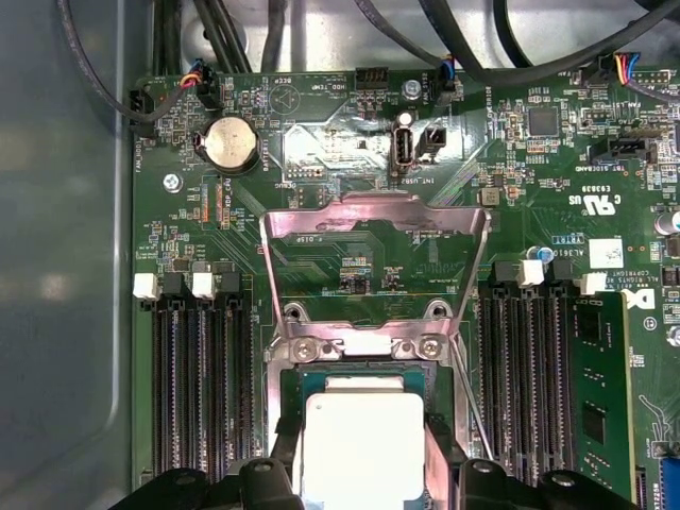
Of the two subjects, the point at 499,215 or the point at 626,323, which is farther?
the point at 499,215

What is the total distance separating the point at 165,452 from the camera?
15.7cm

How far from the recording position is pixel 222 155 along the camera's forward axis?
16.1cm

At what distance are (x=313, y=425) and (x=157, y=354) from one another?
0.065m

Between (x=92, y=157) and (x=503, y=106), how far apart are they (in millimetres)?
154

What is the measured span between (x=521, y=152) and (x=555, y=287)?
55mm

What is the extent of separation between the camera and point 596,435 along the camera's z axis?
14.1cm

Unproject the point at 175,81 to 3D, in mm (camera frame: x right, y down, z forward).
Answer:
(-65, -71, 167)

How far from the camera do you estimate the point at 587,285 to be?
0.469 ft

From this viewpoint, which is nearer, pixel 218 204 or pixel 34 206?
pixel 34 206

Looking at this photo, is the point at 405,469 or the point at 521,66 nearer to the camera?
the point at 405,469

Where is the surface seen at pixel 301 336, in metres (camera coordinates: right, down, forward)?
(-0.014, 0.029, 0.158)

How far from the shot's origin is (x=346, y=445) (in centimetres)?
14.6

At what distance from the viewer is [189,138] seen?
16.6cm

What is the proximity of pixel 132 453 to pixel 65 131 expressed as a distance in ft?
0.386

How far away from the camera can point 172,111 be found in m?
0.167

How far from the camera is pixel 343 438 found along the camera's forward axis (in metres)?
0.146

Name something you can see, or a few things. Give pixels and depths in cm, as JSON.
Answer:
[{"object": "cpu", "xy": [361, 424], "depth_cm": 14.7}]
